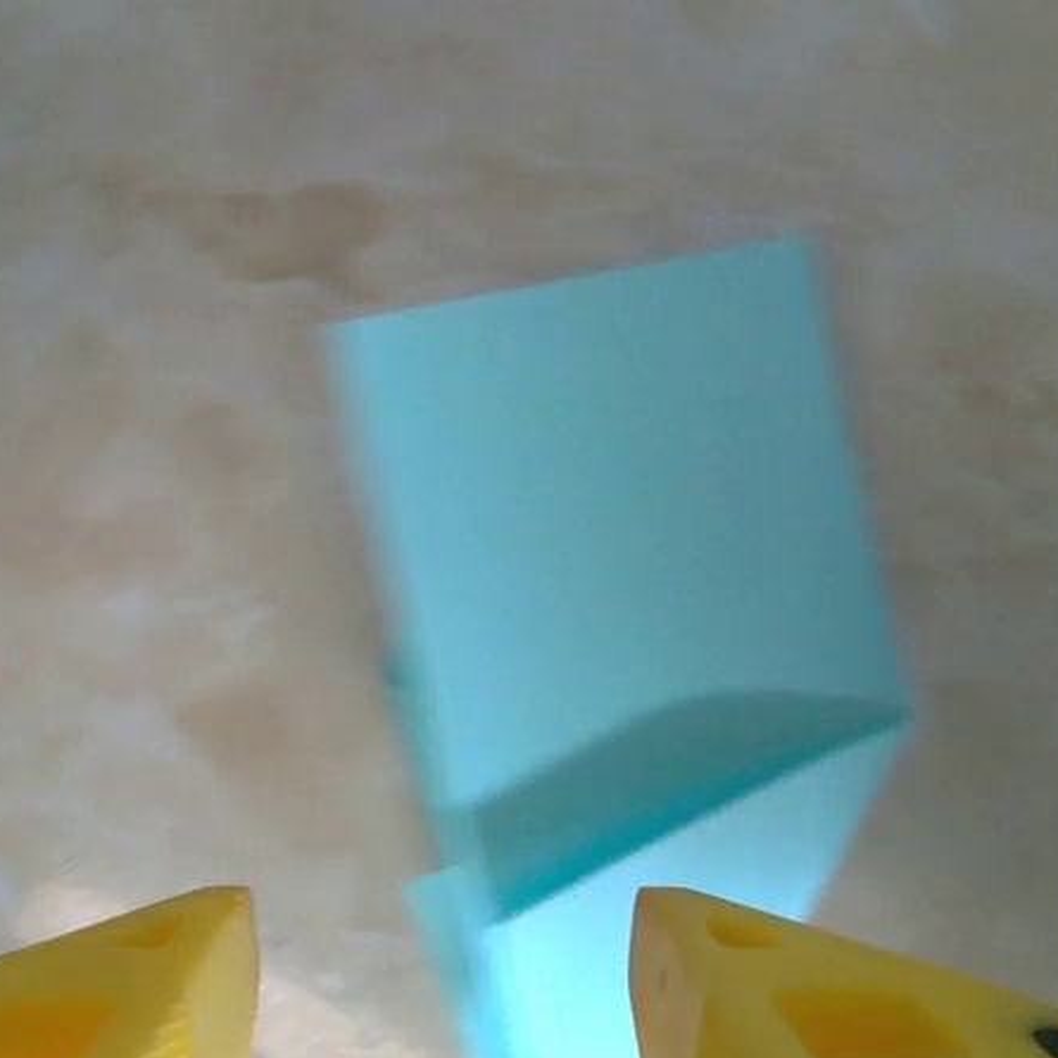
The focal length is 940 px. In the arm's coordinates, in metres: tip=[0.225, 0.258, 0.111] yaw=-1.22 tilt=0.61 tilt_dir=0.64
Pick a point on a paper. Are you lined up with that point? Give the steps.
Paper: pixel (733, 619)
Where the gripper would land, going straight down: (520, 834)
Error right in the picture ≈ 0.040 m
Error up in the picture ≈ 0.040 m
Picture right, in the arm's axes = (cos(yaw), sin(yaw)) = (cos(-1.22), sin(-1.22)) = (0.344, -0.939)
Picture up, in the arm's axes = (-sin(yaw), cos(yaw)) = (0.939, 0.344)
Move = error right · picture right + error up · picture up = 0.040 · (0.344, -0.939) + 0.040 · (0.939, 0.344) = (0.051, -0.024) m
Target = tip + move = (0.225, 0.258) + (0.051, -0.024) = (0.276, 0.234) m
Distance to move = √(0.051² + (-0.024)²) = 0.056 m
Lined up (within 0.02 m)? 0.056 ≥ 0.02, so no
